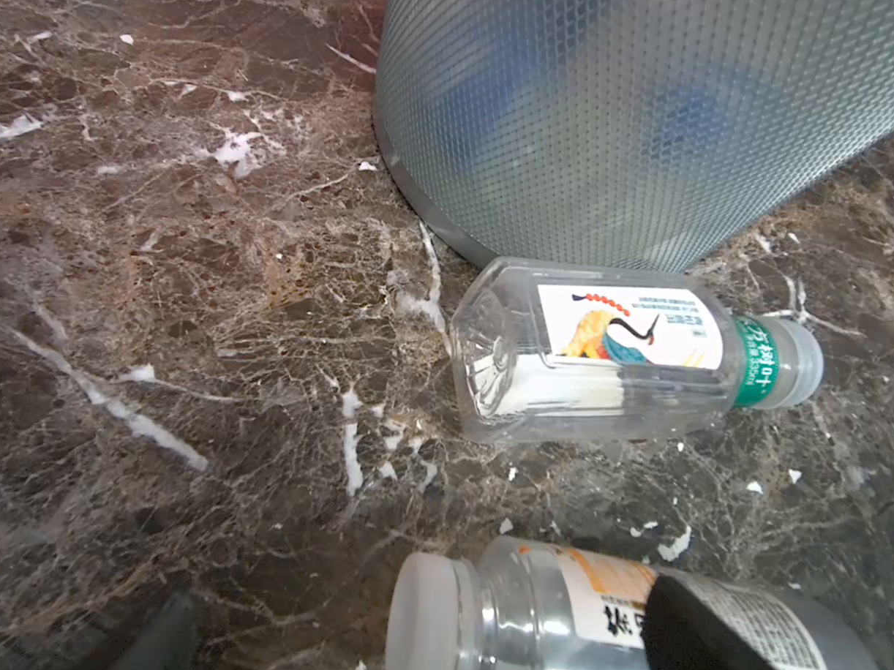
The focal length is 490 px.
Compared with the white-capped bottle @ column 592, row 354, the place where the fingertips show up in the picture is lower.
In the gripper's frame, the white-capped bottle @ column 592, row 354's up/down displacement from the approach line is 0.003 meters up.
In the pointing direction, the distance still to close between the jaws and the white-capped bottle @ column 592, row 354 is 0.084 meters.
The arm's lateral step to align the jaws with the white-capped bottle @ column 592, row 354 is 0.062 meters to the right.
